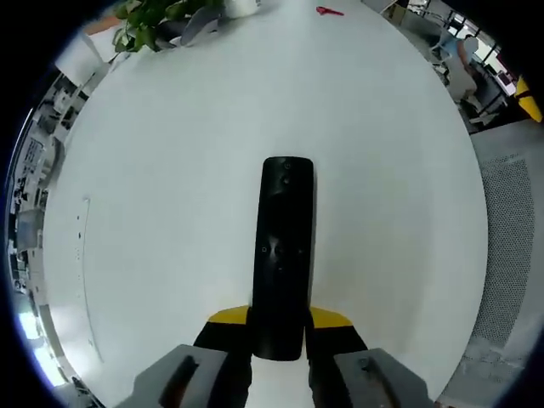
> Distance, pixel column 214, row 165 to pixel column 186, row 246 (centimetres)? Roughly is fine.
I get 7 cm.
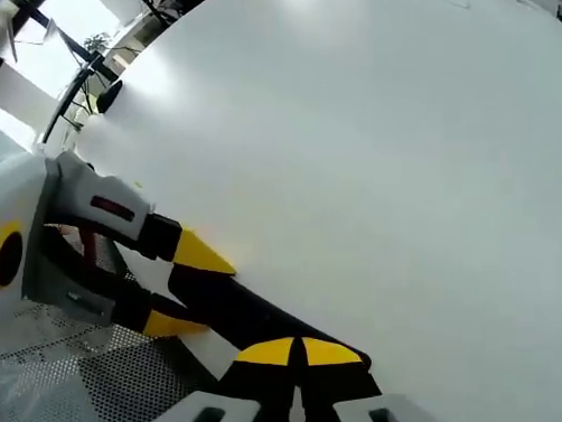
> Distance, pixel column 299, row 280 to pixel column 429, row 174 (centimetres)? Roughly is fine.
I get 11 cm.
